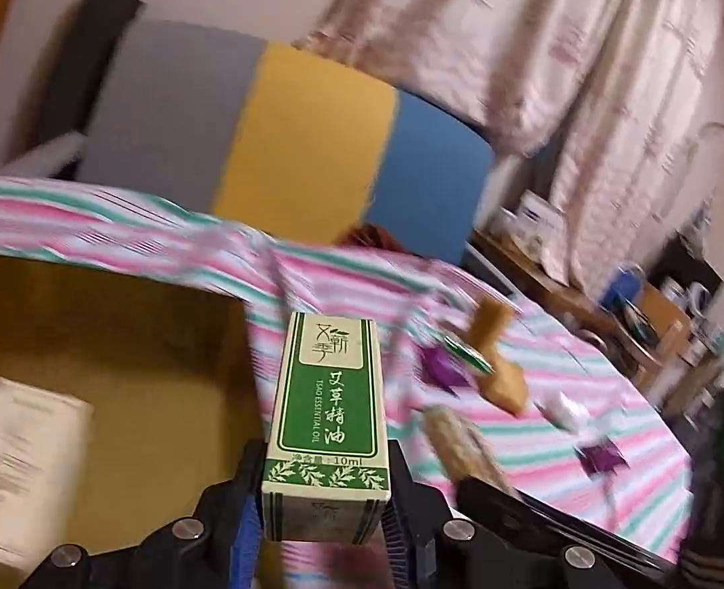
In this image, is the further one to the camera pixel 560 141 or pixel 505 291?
pixel 560 141

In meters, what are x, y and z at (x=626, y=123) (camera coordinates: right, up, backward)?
(1.066, 0.709, -1.289)

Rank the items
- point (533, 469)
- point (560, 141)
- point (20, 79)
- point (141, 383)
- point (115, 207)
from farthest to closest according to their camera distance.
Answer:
point (560, 141)
point (20, 79)
point (115, 207)
point (533, 469)
point (141, 383)

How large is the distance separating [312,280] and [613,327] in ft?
4.55

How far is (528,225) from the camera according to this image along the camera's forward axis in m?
1.41

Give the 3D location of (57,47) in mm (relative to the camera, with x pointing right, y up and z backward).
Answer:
(-886, 809, -823)

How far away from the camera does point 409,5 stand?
40.44 inches

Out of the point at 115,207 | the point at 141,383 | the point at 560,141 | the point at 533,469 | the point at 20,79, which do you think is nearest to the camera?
the point at 141,383

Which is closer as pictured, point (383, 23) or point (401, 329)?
point (401, 329)

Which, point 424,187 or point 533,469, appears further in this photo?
point 424,187

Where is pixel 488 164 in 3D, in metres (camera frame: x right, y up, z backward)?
(0.407, 0.420, -1.225)

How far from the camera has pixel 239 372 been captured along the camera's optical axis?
0.884 feet

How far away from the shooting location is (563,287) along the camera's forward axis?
1402 mm

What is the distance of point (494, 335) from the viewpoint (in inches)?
21.51

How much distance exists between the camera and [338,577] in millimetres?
184

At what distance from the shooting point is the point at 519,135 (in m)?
1.21

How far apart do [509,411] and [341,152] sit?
79.7 centimetres

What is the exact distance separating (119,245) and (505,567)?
45.9cm

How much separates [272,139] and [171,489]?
0.91 meters

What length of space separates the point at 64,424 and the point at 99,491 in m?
0.06

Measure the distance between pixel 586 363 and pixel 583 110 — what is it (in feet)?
3.40

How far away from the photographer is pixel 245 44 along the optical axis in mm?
879

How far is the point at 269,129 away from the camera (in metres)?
0.94
